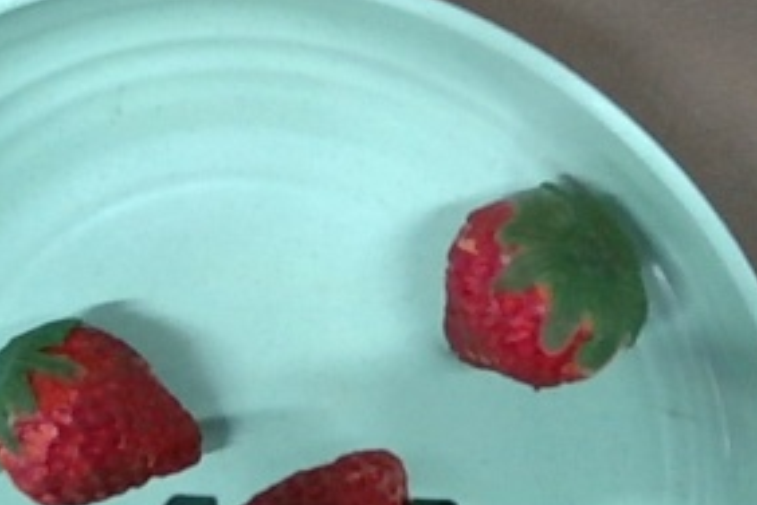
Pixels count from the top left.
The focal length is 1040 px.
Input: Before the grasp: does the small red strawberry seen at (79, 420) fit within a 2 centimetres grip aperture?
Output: No
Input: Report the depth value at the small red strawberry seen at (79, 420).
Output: 17.3 centimetres
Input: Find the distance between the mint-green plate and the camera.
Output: 18.5 centimetres
